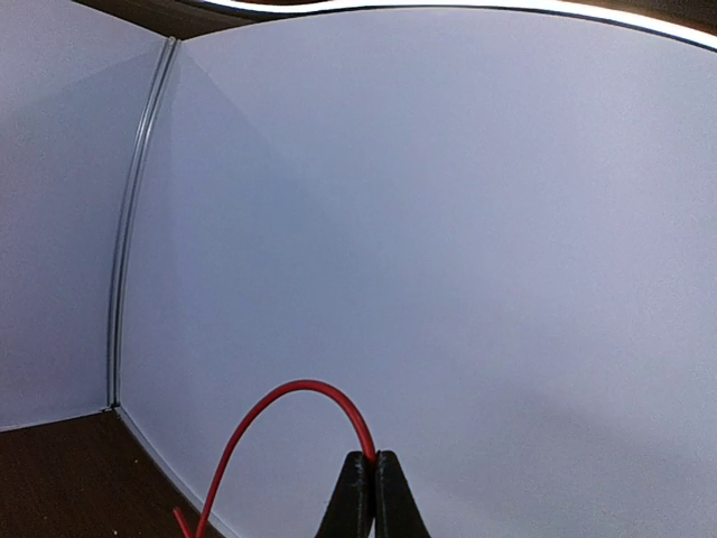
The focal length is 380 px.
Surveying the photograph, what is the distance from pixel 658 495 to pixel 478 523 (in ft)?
0.704

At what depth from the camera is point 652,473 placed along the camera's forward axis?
27.7 cm

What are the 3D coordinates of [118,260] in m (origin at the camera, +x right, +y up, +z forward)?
(-0.584, 0.015, 0.774)

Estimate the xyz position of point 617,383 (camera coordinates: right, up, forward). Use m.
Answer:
(0.253, -0.116, 0.308)

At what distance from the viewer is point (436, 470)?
0.404m

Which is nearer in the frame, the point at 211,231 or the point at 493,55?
the point at 493,55

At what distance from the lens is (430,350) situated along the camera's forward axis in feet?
1.354

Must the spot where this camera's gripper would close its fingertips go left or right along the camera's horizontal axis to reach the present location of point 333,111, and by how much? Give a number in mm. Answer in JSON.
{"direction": "left", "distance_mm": 43}

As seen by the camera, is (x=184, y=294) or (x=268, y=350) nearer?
(x=268, y=350)

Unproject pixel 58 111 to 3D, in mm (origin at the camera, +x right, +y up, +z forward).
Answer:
(-620, 315, 553)

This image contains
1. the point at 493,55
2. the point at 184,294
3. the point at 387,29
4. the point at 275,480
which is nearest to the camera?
the point at 493,55

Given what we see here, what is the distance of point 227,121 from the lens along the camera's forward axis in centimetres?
59.1

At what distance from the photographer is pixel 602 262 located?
1.050ft

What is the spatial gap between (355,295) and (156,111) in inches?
26.00

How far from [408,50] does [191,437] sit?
772mm

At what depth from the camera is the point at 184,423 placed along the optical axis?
670 millimetres

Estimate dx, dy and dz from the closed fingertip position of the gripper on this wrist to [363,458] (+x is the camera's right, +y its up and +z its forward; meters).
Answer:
(-0.002, 0.008, -0.007)

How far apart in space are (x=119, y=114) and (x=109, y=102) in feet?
0.128

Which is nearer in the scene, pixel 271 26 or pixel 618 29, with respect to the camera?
pixel 618 29

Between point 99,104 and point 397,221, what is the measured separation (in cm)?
69.9

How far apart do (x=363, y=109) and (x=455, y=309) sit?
0.887 ft

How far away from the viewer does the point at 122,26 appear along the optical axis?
590mm

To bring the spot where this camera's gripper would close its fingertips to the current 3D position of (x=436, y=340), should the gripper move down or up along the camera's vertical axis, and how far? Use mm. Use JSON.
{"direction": "down", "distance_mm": 26}

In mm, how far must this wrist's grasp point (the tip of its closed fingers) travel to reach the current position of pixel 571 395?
327

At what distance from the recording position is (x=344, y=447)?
472 mm

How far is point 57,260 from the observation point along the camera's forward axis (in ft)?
2.130

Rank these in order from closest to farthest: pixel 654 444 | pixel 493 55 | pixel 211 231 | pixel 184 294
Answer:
pixel 654 444
pixel 493 55
pixel 211 231
pixel 184 294
